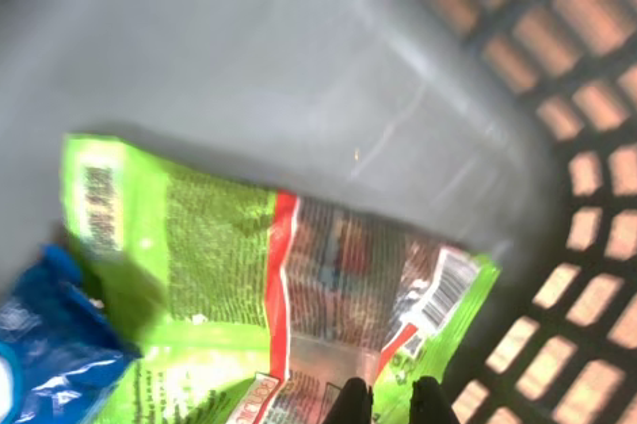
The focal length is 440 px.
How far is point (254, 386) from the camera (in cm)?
17.0
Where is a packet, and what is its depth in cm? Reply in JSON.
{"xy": [267, 283], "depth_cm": 16.9}
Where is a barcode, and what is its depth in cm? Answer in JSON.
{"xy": [457, 271], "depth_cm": 17.4}
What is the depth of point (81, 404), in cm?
15.1
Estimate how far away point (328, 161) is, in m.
0.190
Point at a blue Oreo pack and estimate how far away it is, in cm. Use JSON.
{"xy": [35, 377], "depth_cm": 14.6}
